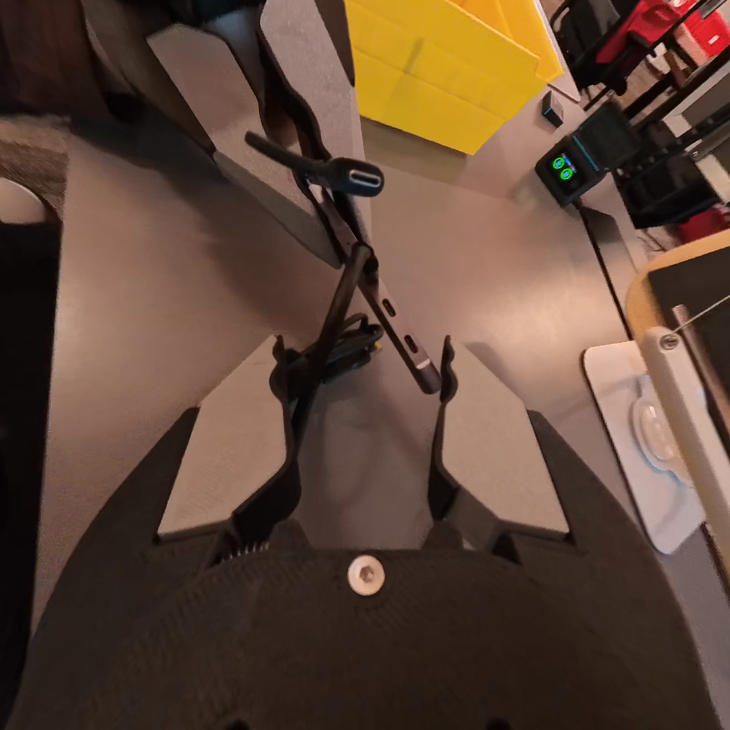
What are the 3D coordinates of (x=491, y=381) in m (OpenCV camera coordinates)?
(0.042, 0.005, 0.102)

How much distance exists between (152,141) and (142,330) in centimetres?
13.4

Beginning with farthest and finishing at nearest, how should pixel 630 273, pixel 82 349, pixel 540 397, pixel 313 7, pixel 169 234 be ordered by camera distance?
1. pixel 630 273
2. pixel 540 397
3. pixel 169 234
4. pixel 82 349
5. pixel 313 7

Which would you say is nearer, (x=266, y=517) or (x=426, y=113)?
(x=266, y=517)

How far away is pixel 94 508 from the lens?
0.459 feet

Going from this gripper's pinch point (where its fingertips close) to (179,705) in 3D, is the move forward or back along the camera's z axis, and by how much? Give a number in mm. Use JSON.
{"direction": "back", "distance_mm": 115}

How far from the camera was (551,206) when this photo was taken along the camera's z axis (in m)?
0.430

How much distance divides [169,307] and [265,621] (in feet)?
0.591

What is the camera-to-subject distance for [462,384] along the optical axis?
10.0 centimetres

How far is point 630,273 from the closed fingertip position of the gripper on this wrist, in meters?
0.552

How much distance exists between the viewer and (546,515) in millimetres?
63

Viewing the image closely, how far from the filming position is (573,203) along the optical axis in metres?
0.456

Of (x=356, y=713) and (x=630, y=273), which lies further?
(x=630, y=273)

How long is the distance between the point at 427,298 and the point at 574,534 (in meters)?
0.233

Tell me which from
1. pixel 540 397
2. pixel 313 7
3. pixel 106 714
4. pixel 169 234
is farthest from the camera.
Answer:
pixel 540 397

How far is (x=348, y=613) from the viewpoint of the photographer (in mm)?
45

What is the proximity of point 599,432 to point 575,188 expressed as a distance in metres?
0.329

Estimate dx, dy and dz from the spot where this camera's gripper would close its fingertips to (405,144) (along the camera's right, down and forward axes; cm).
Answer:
(4.4, -21.8, 17.0)

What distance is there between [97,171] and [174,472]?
212 mm

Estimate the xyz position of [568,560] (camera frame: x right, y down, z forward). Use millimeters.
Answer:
(37, 36, 56)

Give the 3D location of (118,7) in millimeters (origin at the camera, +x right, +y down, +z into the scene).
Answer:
(-86, -125, 107)

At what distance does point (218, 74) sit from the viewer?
0.115 m

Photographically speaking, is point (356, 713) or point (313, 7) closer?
point (356, 713)

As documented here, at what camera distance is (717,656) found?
31.2 centimetres

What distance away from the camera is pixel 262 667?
0.041 m

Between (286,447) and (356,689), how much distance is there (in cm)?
4.7

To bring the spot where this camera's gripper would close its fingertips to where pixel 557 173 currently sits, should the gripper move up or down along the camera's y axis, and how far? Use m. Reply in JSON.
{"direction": "up", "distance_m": 0.250}
